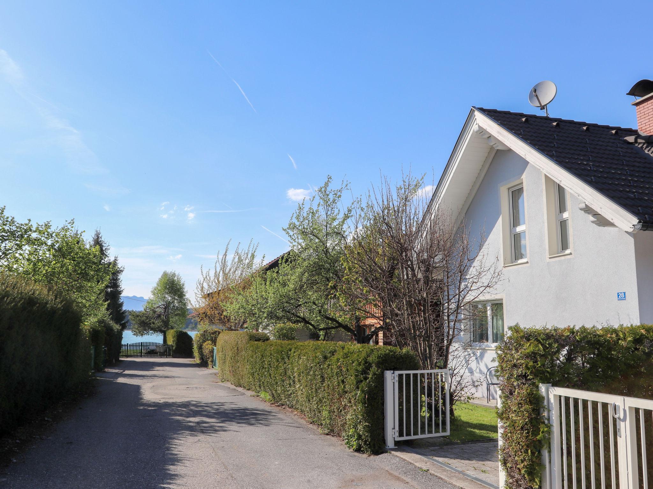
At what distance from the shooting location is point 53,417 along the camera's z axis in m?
10.0

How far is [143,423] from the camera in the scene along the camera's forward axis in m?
9.65

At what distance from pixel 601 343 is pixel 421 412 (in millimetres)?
3728

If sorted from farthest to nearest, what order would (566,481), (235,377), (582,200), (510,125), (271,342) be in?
(235,377) → (271,342) → (510,125) → (582,200) → (566,481)

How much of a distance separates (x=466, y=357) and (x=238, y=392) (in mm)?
7279

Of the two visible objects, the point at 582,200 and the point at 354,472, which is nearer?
the point at 354,472

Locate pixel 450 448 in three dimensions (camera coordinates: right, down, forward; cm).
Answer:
(192, 317, 752)

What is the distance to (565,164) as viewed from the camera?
31.1ft

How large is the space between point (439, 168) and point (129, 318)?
53867mm

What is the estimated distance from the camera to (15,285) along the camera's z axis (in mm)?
9141

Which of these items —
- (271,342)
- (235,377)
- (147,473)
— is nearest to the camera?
(147,473)

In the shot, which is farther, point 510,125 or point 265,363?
point 265,363

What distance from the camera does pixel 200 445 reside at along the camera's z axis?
7.84 m

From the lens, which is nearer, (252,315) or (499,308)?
(499,308)

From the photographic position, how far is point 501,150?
1236cm

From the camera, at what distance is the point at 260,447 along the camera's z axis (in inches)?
308

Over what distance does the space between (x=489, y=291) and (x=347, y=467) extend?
692 centimetres

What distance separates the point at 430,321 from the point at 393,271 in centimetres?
132

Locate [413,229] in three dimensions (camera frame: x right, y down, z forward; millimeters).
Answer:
(1744, -304, 9734)

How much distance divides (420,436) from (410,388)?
0.75m

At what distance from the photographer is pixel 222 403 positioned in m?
12.8

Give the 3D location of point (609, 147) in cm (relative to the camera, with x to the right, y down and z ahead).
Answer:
(655, -225, 1123)

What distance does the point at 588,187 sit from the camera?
8703 mm
